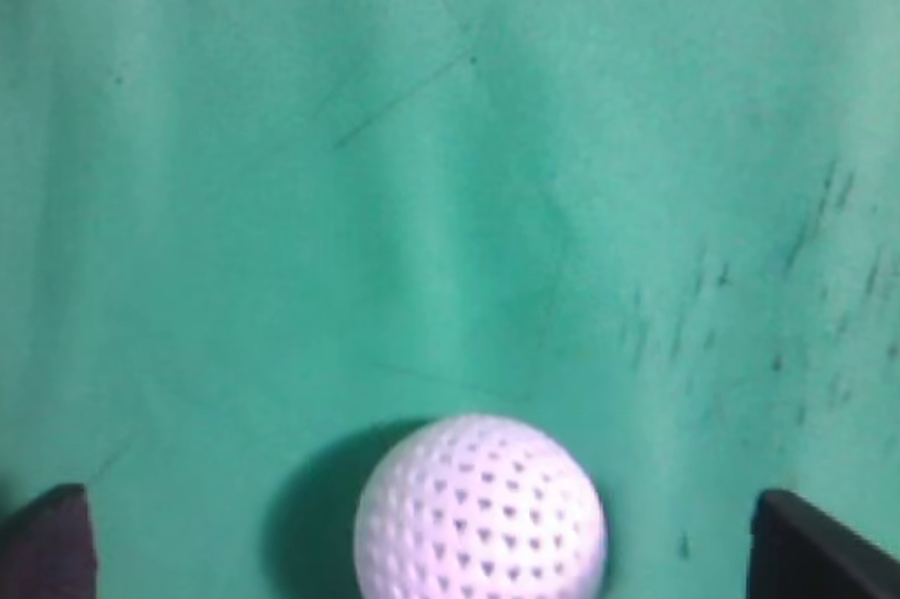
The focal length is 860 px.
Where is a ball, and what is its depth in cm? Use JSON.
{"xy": [479, 533], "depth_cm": 13.2}
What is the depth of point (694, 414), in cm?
15.8
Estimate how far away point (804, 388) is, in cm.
15.6
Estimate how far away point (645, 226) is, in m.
0.154
